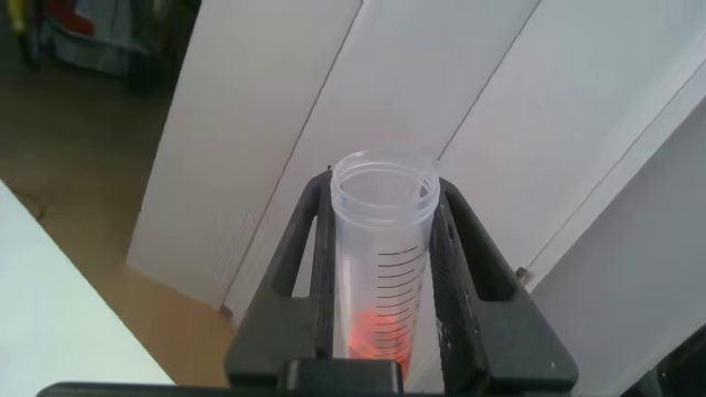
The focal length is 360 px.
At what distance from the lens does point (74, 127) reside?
195.7 centimetres

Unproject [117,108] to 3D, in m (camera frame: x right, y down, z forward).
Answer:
(-1.526, -0.614, 2.324)

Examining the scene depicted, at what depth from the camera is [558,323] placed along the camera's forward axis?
0.789 metres

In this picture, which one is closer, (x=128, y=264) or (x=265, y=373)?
(x=265, y=373)

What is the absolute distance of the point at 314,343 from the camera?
69 mm

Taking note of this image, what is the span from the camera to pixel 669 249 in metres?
0.655

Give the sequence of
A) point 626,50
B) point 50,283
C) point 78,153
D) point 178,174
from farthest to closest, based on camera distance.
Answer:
1. point 78,153
2. point 178,174
3. point 626,50
4. point 50,283

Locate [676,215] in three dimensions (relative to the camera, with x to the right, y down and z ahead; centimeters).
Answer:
(60.5, 2.5, 65.6)

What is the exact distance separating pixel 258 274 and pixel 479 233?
1244mm

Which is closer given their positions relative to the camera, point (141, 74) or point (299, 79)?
point (299, 79)

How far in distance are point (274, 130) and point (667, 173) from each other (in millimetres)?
942

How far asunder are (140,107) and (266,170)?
6.156 feet

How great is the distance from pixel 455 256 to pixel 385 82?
0.904m

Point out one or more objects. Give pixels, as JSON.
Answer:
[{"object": "graduated clear tube", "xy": [384, 265]}]

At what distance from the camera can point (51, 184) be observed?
5.015 feet

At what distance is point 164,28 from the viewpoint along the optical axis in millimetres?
2466

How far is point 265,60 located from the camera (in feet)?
3.266

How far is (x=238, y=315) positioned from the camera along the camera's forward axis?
4.443ft
